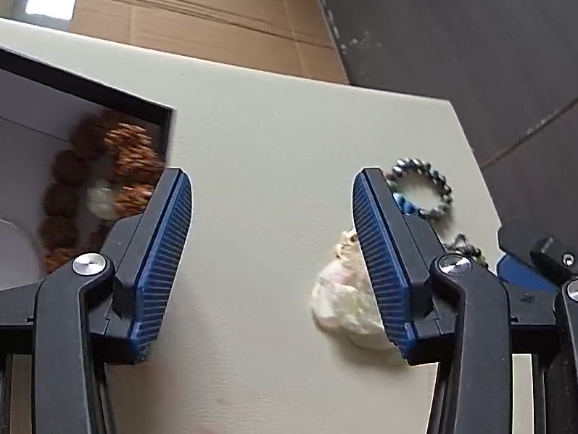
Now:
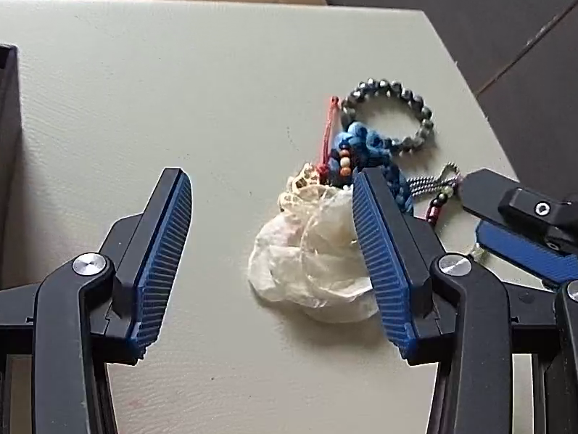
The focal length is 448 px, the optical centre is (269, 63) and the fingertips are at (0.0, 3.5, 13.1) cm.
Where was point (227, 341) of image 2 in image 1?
[293, 356]
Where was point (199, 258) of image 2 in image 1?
[265, 287]
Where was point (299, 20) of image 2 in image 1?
[347, 100]
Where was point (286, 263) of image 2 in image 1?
[344, 298]
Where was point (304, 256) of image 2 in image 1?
[358, 294]
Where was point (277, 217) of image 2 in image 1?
[334, 262]
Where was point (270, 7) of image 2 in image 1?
[320, 83]
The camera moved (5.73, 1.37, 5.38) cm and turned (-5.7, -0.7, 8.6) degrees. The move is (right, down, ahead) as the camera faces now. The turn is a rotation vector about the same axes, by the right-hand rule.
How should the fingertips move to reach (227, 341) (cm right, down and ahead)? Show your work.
Match in image 1: (293, 356)
Lens distortion: too large to triangulate
Depth by eye ≈ 17.0 cm
Right of the camera ≈ -1.8 cm
Down from the camera ≈ 12.3 cm
Offset = (right, down, depth) - fingertips = (-1.8, 12.3, 17.0) - (0.0, 3.5, 13.1) = (-1.8, 8.8, 3.9) cm
Between the fingers? no
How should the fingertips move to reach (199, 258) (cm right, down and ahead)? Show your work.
Match in image 1: (265, 287)
Lens distortion: too large to triangulate
Depth by eye ≈ 19.0 cm
Right of the camera ≈ -3.2 cm
Down from the camera ≈ 8.9 cm
Offset = (right, down, depth) - fingertips = (-3.2, 8.9, 19.0) - (0.0, 3.5, 13.1) = (-3.2, 5.4, 5.9) cm
Between the fingers? no
